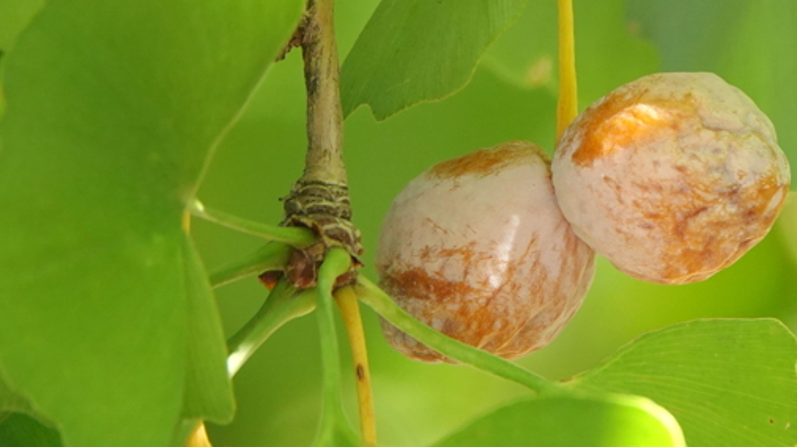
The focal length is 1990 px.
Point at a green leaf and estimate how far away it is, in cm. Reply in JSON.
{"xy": [126, 178], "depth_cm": 17.9}
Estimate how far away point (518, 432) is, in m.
0.183
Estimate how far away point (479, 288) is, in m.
0.218
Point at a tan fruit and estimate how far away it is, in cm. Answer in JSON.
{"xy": [670, 177], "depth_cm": 21.5}
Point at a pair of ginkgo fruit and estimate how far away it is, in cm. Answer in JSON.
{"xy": [583, 208], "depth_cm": 21.9}
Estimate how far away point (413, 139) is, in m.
0.322
